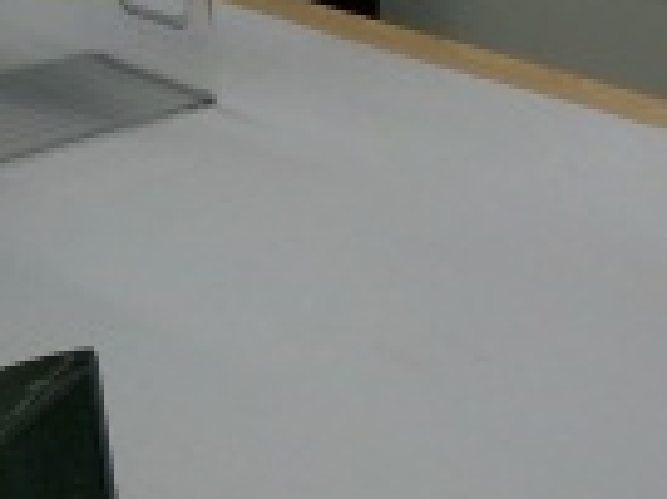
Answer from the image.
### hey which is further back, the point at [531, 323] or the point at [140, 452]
the point at [531, 323]

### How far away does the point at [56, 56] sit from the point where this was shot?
approximately 17.2 inches

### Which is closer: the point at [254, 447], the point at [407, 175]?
the point at [254, 447]

